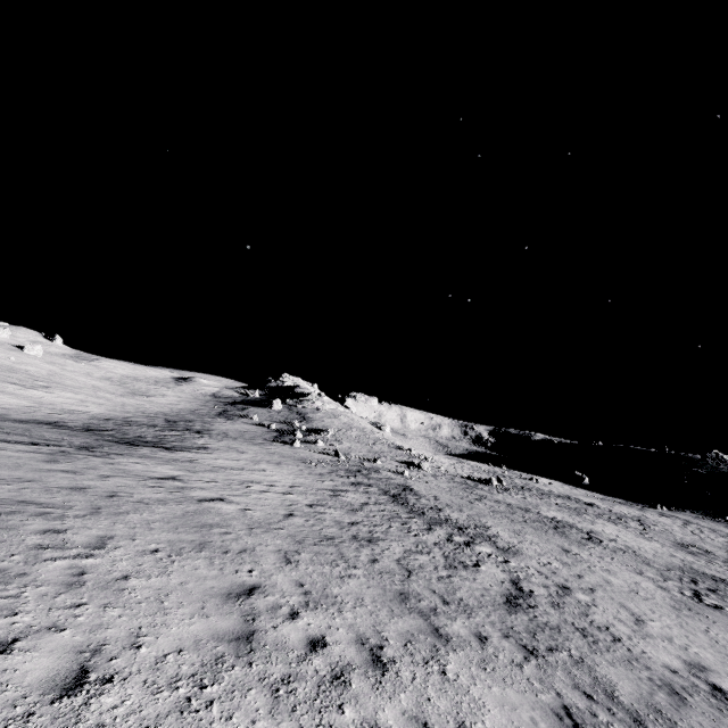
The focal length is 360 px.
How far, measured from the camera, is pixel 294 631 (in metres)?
6.11

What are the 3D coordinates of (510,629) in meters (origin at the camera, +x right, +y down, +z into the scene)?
(3.54, 6.44, 8.82)

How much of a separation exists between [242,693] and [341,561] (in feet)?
21.0

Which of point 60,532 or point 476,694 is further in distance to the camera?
point 60,532

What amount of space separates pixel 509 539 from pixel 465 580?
10.6 metres

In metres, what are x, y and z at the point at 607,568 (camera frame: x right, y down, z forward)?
(12.80, 10.71, 19.09)

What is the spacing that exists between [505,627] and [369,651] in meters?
4.63

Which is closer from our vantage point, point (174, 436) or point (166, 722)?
point (166, 722)

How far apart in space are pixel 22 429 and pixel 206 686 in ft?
75.6

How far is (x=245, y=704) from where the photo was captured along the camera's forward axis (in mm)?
4238

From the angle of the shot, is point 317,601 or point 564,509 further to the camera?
point 564,509

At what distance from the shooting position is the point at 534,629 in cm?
918

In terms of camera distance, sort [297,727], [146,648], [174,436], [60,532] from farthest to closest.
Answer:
[174,436], [60,532], [146,648], [297,727]

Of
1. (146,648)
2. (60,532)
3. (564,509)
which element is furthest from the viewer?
(564,509)

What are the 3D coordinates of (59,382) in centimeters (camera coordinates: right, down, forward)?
(-4995, 308, 5975)

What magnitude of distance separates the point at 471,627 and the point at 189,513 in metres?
8.55

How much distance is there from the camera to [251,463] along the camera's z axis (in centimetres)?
2869

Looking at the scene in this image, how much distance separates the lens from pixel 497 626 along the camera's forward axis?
8836mm

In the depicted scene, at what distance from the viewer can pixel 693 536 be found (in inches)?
1748

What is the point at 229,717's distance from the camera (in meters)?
4.00

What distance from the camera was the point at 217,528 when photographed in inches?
415

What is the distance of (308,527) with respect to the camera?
1340cm

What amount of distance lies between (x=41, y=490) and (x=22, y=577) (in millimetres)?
5471
